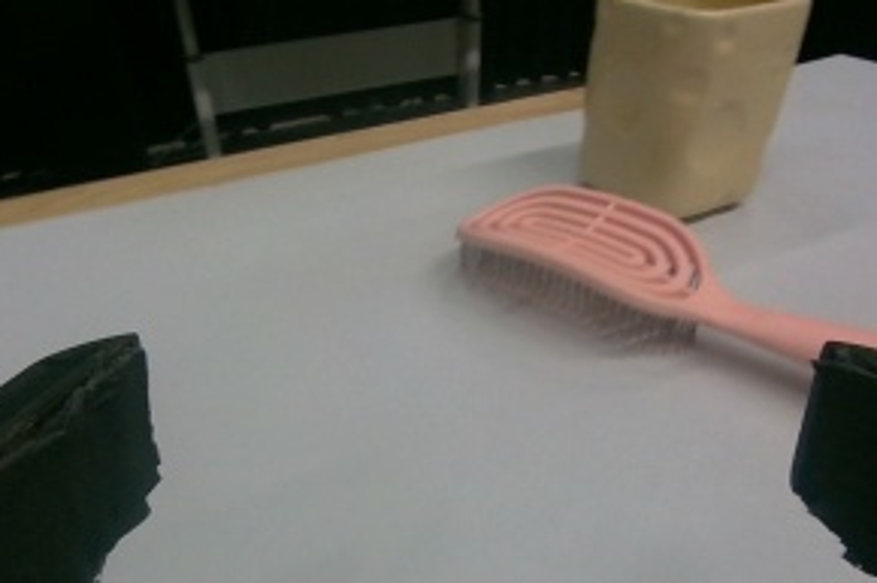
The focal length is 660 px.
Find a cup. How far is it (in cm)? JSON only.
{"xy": [697, 34], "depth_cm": 30.2}
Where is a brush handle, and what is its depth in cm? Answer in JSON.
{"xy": [790, 333], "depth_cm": 24.8}
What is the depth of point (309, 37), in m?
1.679
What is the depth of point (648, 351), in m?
0.280
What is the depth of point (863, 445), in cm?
7.9
